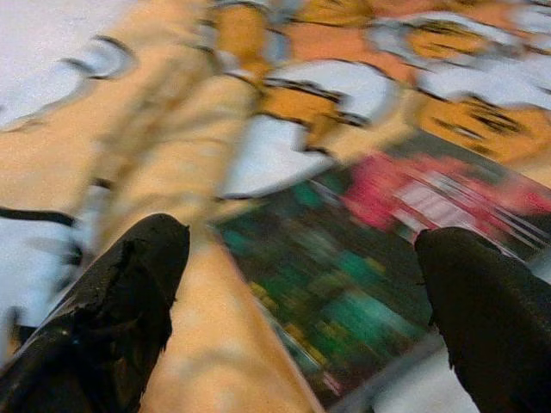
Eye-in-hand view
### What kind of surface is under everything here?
It is a rumpled orange-yellow fabric with a cartoon-like print in white, orange and black.

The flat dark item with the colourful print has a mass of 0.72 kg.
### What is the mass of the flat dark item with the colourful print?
Its mass is 0.72 kg.

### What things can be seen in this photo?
Two black gripper fingers, a flat dark item with a colourful print, patterned fabric

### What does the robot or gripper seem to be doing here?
Reaching to pick something up

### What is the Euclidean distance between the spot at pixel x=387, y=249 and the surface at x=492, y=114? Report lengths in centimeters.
23.4

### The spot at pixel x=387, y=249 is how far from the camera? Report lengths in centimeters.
21.4

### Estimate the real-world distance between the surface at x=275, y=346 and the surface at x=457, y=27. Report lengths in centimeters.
55.2

